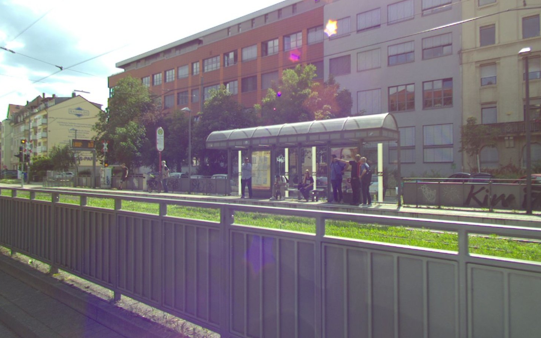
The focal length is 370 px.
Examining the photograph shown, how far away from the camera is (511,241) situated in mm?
8227

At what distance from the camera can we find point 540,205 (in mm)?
10888

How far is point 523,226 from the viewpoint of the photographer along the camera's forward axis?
9077 millimetres

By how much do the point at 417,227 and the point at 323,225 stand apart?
8.19ft

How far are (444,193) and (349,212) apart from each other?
10.9 feet

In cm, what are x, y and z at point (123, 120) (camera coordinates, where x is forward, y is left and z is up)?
(4372, 1771, 562)

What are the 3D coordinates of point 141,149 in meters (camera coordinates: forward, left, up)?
(37.32, 13.20, 1.93)

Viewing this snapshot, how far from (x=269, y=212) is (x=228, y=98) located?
24401mm

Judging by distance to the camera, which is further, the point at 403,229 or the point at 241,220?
the point at 241,220

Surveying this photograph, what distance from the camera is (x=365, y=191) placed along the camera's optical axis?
40.1ft

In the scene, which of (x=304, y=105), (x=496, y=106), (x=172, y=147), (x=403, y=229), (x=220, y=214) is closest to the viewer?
(x=403, y=229)

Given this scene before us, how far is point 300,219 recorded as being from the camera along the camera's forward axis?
1144cm

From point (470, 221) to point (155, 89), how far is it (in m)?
62.4

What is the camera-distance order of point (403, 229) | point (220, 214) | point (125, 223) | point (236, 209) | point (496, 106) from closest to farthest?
point (403, 229)
point (125, 223)
point (220, 214)
point (236, 209)
point (496, 106)

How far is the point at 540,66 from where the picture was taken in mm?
31689

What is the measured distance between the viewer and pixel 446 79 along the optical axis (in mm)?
36398

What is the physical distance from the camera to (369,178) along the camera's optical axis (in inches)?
472

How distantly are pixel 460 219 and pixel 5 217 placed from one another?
32.4 feet

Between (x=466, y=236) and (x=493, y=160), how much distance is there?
29246 millimetres

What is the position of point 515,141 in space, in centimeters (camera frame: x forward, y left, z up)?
(3251, -2057, 224)

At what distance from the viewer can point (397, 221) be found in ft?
35.6

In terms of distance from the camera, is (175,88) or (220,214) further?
(175,88)

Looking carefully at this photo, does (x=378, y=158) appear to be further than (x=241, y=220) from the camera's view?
Yes
